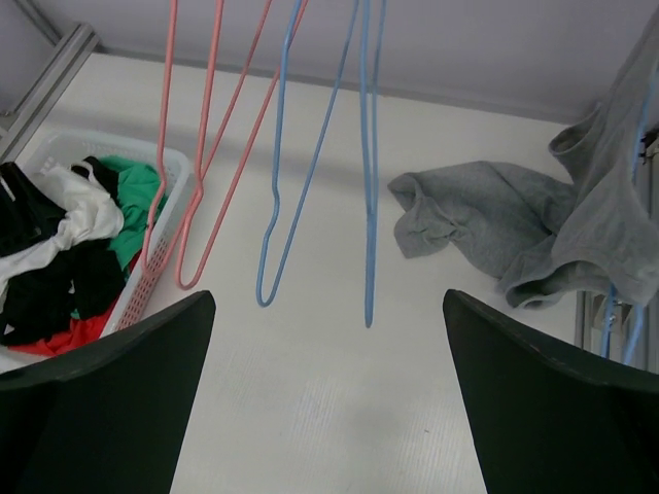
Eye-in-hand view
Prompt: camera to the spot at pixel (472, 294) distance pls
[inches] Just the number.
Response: 22.4

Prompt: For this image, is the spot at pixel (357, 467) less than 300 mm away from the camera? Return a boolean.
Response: false

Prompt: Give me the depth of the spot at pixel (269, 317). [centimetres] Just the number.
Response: 58.8

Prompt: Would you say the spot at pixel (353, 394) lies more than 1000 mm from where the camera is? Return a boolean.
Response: false

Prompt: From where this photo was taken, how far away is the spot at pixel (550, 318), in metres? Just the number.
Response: 0.545

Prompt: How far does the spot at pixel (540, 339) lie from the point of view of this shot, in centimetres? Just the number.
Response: 9.6

